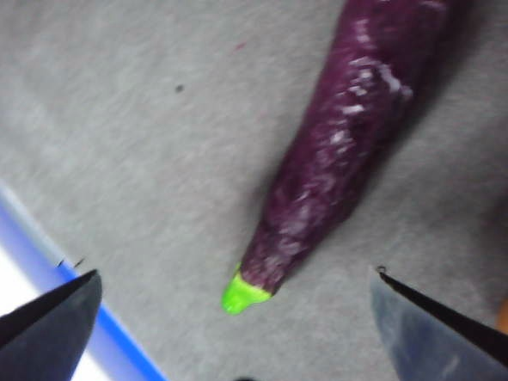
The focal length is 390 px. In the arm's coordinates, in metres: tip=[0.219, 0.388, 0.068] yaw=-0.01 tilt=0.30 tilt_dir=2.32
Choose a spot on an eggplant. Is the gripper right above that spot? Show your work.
Eggplant: pixel (384, 40)
Where the gripper would land: (254, 254)
Error right in the image ≈ 0.043 m
Error up in the image ≈ 0.080 m
Image right, in the arm's axes = (cos(yaw), sin(yaw)) = (cos(-0.01), sin(-0.01)) = (1.000, -0.010)
Image up, in the arm's axes = (-sin(yaw), cos(yaw)) = (0.010, 1.000)
Move = error right · image right + error up · image up = 0.043 · (1.000, -0.010) + 0.080 · (0.010, 1.000) = (0.044, 0.080) m
Target = tip + move = (0.219, 0.388) + (0.044, 0.080) = (0.263, 0.468) m
Length of the move = √(0.044² + 0.080²) = 0.091 m
Lined up (within 0.02 m)? 0.091 ≥ 0.02, so no
